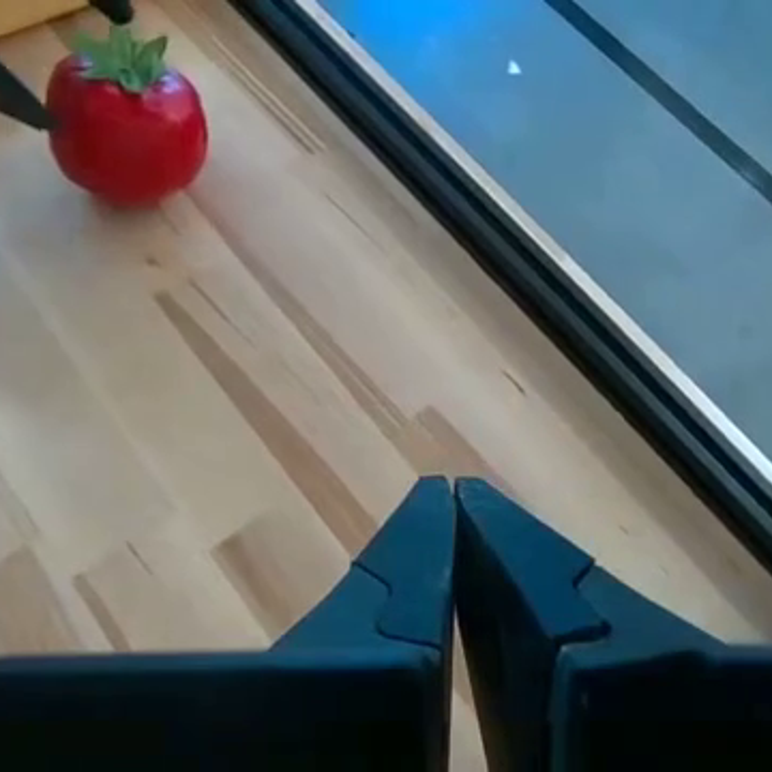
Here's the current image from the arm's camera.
I'd like to know the width of the red fruit at pixel (129, 136).
A) 6.6 cm
B) 23.1 cm
C) 3.5 cm
D) 12.3 cm
A)
Give the depth of the red fruit at pixel (129, 136) relative to the camera.
A) 5.3 cm
B) 16.4 cm
C) 9.3 cm
D) 28.9 cm
D)
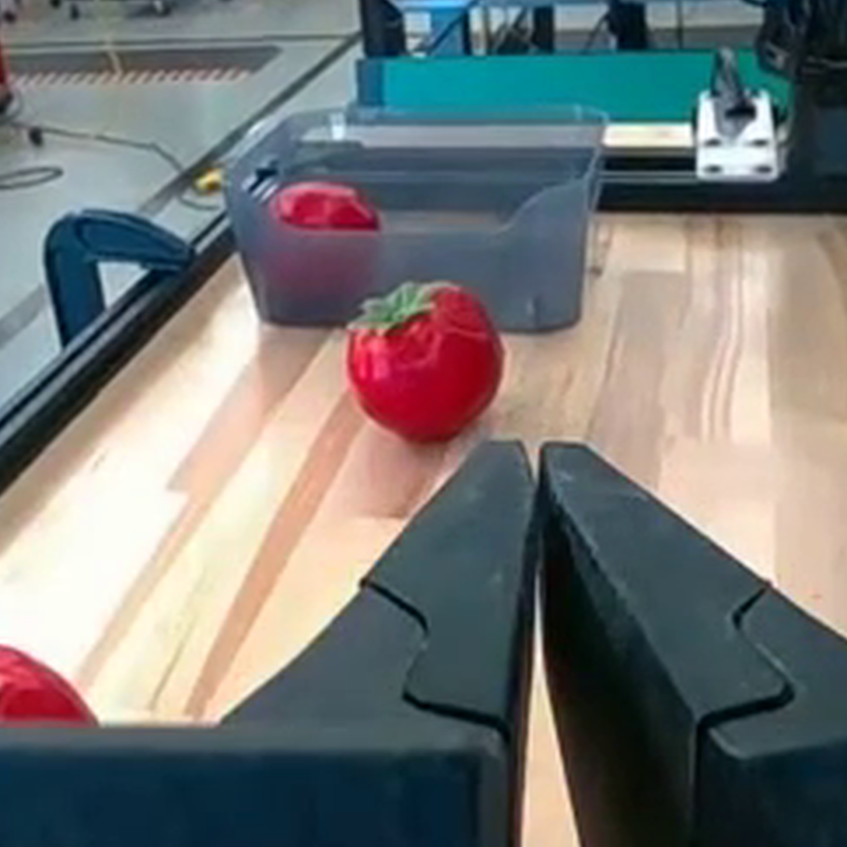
Give the depth of the red fruit at pixel (425, 351) relative to the camera.
A) 72.0 cm
B) 47.1 cm
B)
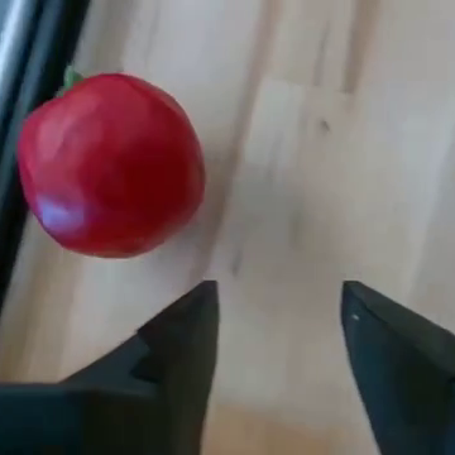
Give the depth of the red fruit at pixel (109, 145) relative to the camera.
A) 8.0 cm
B) 22.8 cm
C) 4.7 cm
D) 13.5 cm
D)
